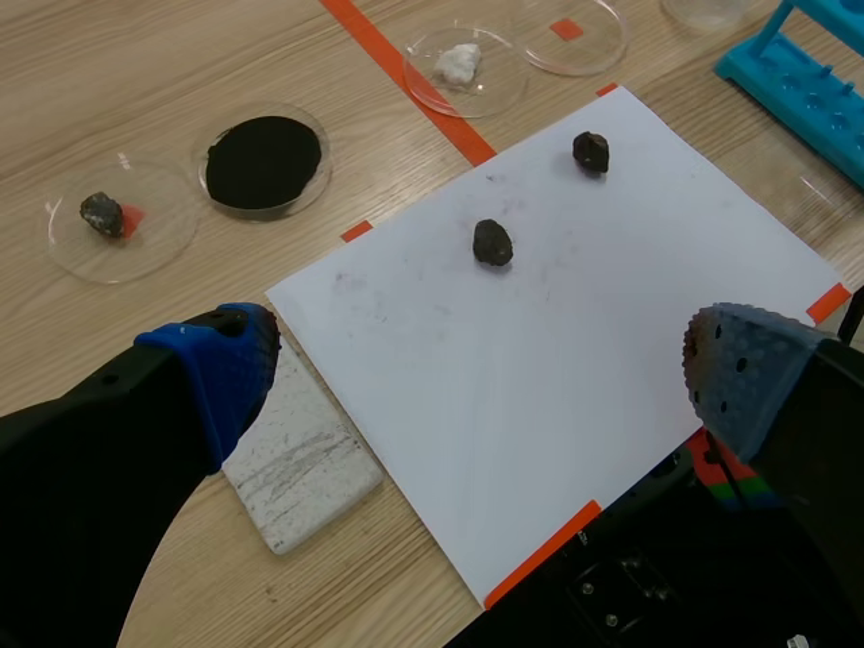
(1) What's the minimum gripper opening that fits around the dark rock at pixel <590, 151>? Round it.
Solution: 2cm
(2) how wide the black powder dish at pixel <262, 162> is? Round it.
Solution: 9cm
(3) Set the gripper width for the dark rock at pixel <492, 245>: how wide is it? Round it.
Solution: 2cm
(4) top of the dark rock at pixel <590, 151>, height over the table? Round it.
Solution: 2cm
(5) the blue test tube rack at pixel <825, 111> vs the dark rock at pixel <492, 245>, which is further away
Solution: the blue test tube rack
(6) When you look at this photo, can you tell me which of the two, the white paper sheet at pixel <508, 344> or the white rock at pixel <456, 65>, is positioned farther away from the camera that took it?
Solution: the white rock
